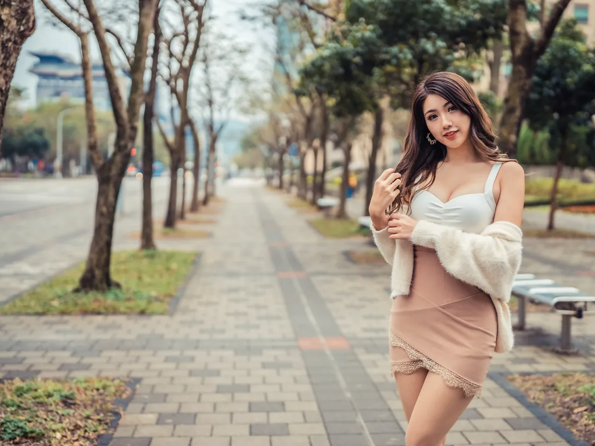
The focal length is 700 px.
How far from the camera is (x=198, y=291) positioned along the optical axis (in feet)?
31.9

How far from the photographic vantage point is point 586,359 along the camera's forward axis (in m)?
6.17

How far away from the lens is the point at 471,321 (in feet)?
8.40

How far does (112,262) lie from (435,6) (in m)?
6.84

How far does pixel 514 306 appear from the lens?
8854 millimetres

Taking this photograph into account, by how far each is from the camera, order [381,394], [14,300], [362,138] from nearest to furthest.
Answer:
[381,394], [14,300], [362,138]

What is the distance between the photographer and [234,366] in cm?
595

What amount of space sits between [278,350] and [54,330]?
7.66ft

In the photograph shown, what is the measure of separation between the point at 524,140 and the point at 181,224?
903 inches

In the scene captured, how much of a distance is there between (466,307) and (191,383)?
10.8 ft

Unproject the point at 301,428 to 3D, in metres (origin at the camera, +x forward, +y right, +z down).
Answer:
(4.45, 0.03, 1.30)

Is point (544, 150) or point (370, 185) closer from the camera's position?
point (370, 185)

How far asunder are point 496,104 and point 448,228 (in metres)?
14.6

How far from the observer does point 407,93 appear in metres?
14.1

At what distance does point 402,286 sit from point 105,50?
6510mm

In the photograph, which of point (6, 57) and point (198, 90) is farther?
point (198, 90)

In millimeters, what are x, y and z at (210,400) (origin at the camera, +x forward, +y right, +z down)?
(4992, -612, 1256)

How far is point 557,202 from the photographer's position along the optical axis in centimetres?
2739

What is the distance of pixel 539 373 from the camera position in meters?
5.67

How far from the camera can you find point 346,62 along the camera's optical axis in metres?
12.6

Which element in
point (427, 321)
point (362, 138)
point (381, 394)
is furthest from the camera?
point (362, 138)

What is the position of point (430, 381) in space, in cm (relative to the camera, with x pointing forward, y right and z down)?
(257, 49, 58)

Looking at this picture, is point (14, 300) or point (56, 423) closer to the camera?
point (56, 423)
